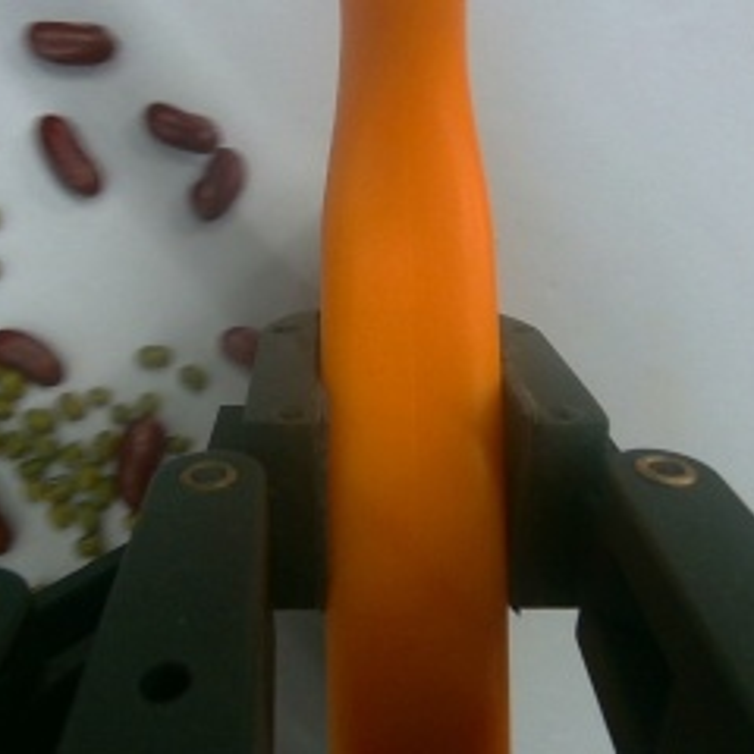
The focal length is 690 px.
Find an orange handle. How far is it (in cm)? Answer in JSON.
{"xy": [416, 560], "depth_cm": 7.0}
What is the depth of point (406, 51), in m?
0.071
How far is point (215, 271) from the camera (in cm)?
13.5
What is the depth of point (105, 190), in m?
0.129
